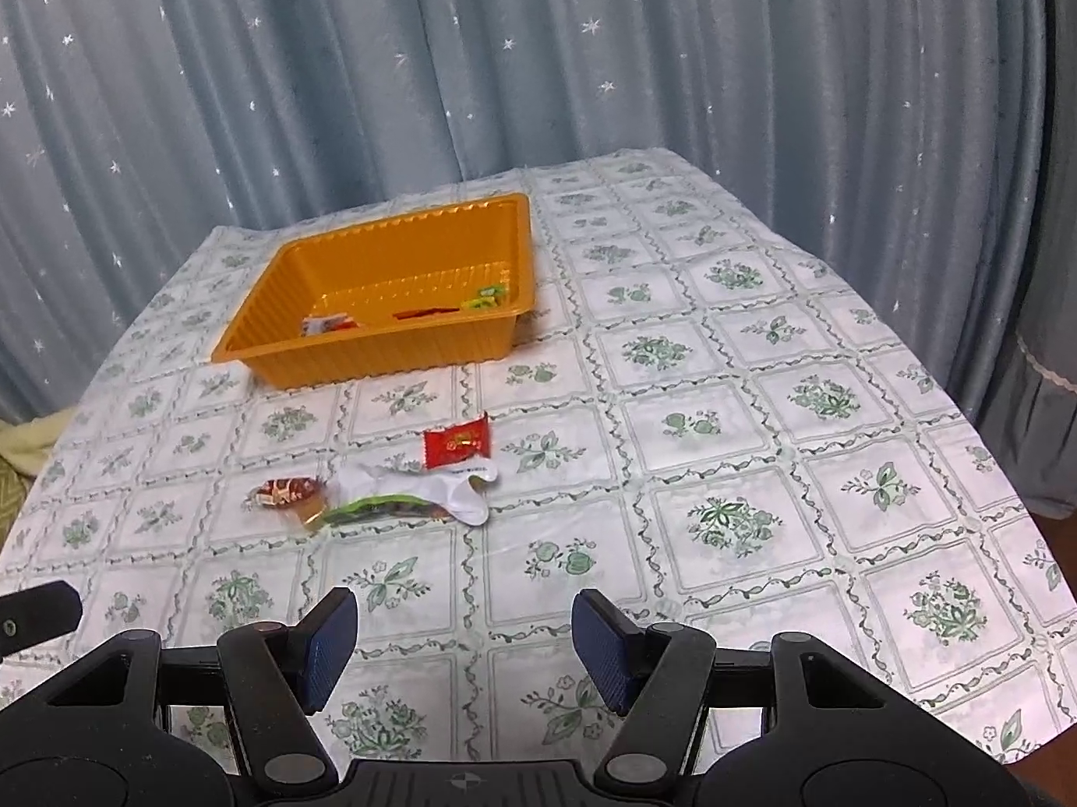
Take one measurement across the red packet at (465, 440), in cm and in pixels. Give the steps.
Real size ≈ 4.8 cm
Endpoints: (423, 450), (491, 435)
Apparent size = √((491 − 423)² + (450 − 435)²) = 70 px
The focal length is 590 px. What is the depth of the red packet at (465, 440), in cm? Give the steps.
Depth = focal length × real size / apparent size = 590 × 4.8 / 70 = 40.5 cm
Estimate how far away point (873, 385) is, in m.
0.344
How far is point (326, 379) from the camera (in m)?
0.495
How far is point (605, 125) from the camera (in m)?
0.795
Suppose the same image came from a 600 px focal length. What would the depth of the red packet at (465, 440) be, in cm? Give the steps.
Depth = focal length × real size / apparent size = 600 × 4.8 / 70 = 41.1 cm
